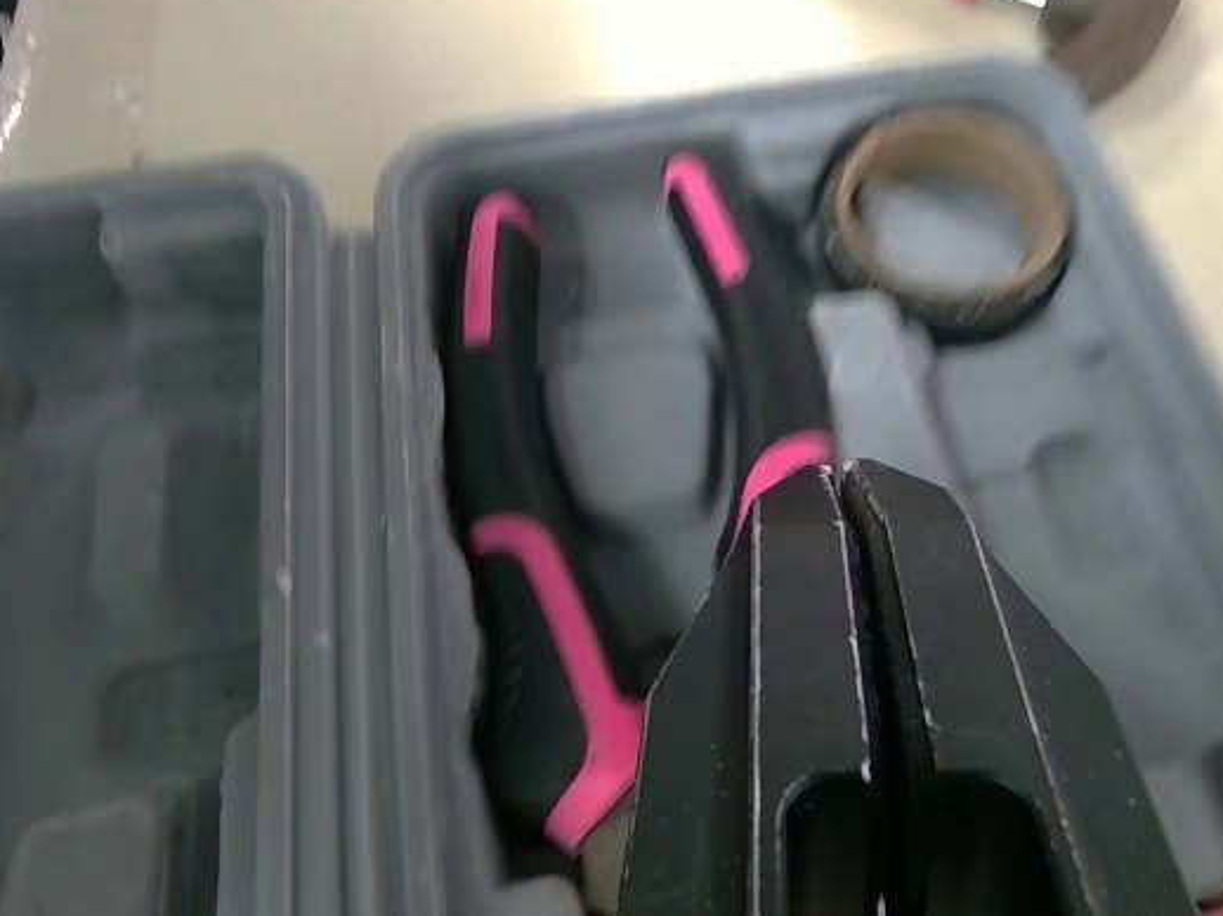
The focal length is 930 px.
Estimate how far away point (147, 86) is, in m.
0.189
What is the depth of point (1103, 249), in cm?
15.2
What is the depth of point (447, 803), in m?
0.110
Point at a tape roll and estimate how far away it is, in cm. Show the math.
Pixel: (976, 145)
Opposite edges: (846, 156), (1060, 277)
Apparent size = √((1060 − 846)² + (277 − 156)²) = 246 px
Real size ≈ 4.0 cm
Distance = focal length × real size ÷ apparent size = 930 × 4.0 ÷ 246 = 15.1 cm
